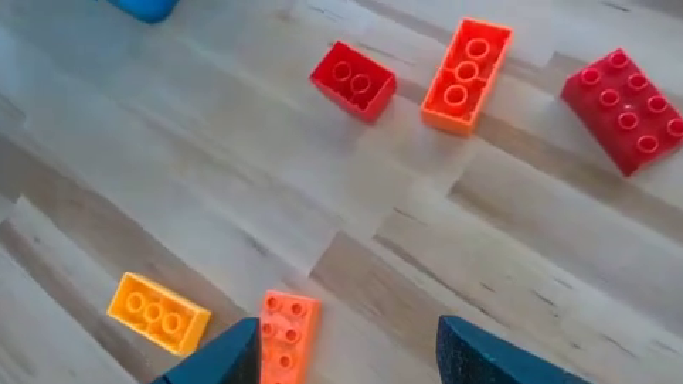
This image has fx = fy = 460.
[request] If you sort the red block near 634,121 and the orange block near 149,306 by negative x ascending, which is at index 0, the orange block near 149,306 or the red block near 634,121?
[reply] The red block.
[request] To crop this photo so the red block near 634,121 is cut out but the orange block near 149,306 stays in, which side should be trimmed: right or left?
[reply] Right.
